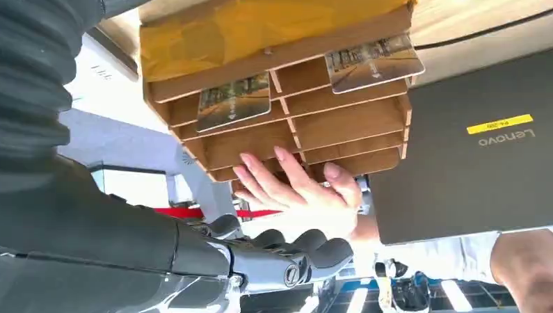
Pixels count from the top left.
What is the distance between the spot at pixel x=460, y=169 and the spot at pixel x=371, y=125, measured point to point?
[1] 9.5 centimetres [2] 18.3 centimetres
2
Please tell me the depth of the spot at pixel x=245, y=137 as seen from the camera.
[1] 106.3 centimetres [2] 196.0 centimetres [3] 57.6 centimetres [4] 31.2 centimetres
4
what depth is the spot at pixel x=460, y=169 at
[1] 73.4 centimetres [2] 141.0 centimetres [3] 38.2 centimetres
3
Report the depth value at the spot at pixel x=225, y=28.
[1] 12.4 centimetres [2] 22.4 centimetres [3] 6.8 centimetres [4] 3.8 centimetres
2
